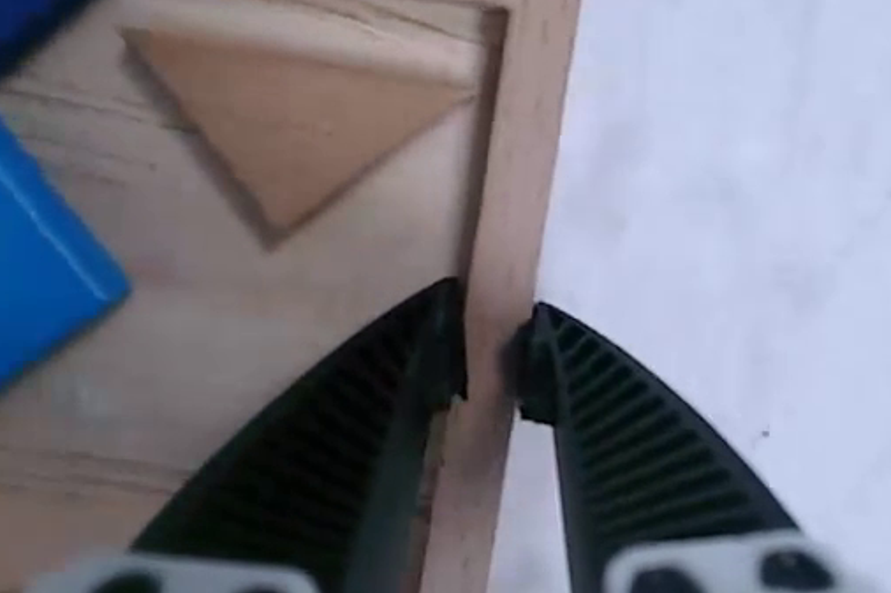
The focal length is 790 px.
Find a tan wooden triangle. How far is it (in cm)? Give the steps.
Location: (298, 124)
Edges: (268, 222), (299, 56)
Apparent span = √((299 - 268)² + (222 - 56)²) = 169 px
True span ≈ 2.8 cm
Depth = focal length × true span / apparent span = 790 × 2.8 / 169 = 13.1 cm
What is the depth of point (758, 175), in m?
0.136
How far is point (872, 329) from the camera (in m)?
0.139
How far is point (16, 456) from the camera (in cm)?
14.0
